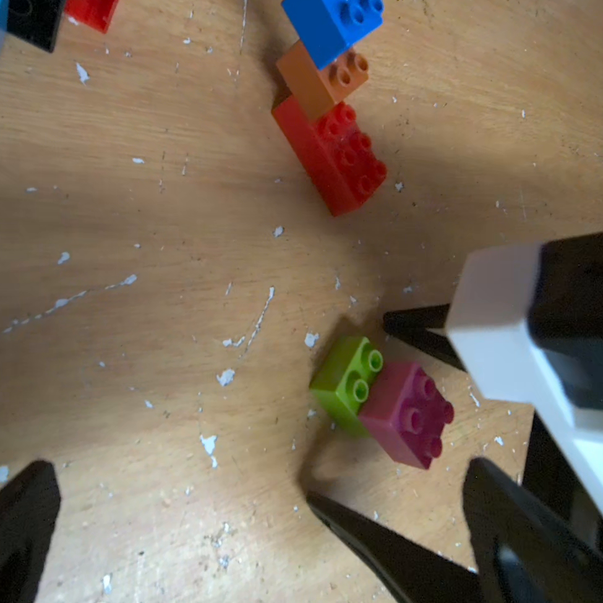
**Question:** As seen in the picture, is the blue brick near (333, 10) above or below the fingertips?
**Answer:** In the picture, the blue brick near (333, 10) is above the fingertips.

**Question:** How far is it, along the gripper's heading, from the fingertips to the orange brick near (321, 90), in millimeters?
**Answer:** Approx. 137mm.

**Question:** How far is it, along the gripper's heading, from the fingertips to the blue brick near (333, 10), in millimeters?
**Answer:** Approx. 130mm.

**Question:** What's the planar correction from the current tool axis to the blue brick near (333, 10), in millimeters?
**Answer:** Go 34mm to the right and 91mm up.

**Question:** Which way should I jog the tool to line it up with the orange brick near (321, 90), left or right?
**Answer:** Pretty sure it's right.

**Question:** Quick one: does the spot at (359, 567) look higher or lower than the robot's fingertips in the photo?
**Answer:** The spot at (359, 567) is lower in the photo.

